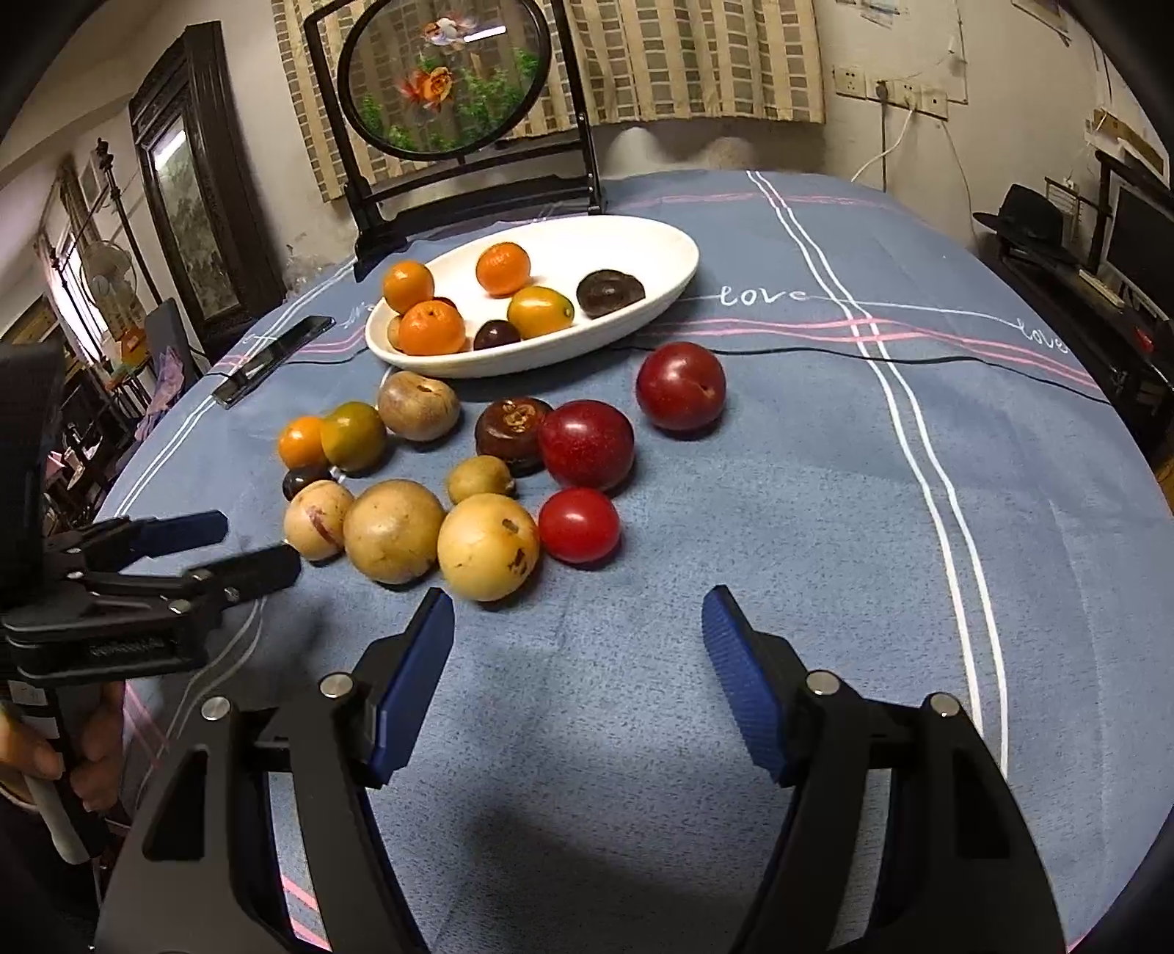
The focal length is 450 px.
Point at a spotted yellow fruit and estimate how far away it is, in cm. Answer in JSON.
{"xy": [488, 547], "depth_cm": 14.2}
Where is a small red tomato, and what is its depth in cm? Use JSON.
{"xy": [580, 525], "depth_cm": 15.5}
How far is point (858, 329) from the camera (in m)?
0.23
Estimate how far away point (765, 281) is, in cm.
28.8
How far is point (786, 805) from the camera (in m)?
0.09
